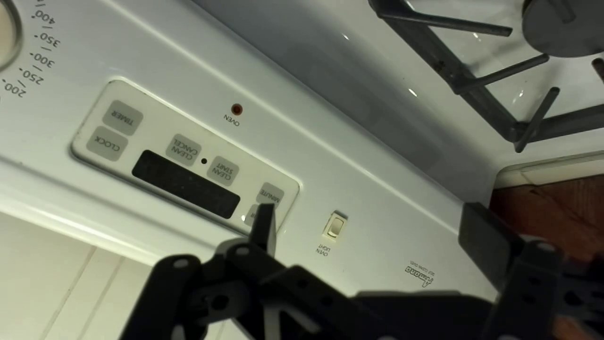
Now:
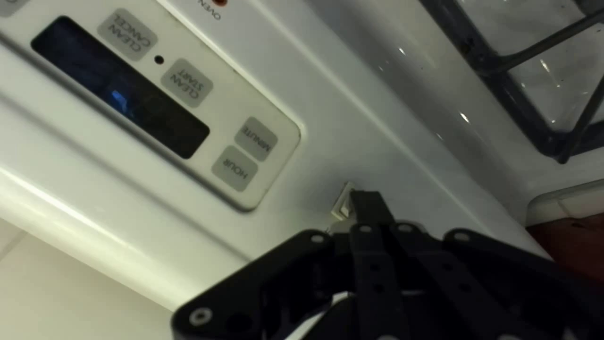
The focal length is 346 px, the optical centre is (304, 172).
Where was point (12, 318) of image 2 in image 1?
[135, 301]
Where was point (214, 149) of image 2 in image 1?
[244, 209]
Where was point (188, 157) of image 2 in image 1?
[228, 217]
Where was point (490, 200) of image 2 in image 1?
[447, 198]
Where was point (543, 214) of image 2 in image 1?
[510, 181]
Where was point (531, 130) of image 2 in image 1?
[497, 123]
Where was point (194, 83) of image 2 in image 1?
[227, 170]
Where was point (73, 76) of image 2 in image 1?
[156, 184]
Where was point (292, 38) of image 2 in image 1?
[289, 121]
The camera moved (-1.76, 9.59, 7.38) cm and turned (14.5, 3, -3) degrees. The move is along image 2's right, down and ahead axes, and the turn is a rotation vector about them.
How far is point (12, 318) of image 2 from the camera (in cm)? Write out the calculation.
Match in image 1: (135, 301)
Lens distortion: small
With the camera's turn undone = (135, 301) rotated by (-14.5, -3, 3) degrees = (75, 408)
Shift in y = 408 - 318 = 90 px
Pixels from centre = 408 - 172 = 236 px
Depth = (focal length * move down - pixels from centre * move ahead) / shift = (346 * 9.59 - 236 * 7.38) / 90 = (3318.14 - 1741.68) / 90 = 1576.46 / 90 = 17.5 cm
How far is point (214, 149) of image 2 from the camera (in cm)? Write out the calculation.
Match in image 1: (244, 209)
Lens distortion: small
With the camera's turn undone = (244, 209) rotated by (-14.5, -3, 3) degrees = (216, 299)
Shift in y = 299 - 149 = 150 px
Pixels from centre = 299 - 172 = 127 px
Depth = (focal length * move down - pixels from centre * move ahead) / shift = (346 * 9.59 - 127 * 7.38) / 150 = (3318.14 - 937.26) / 150 = 2380.88 / 150 = 15.9 cm
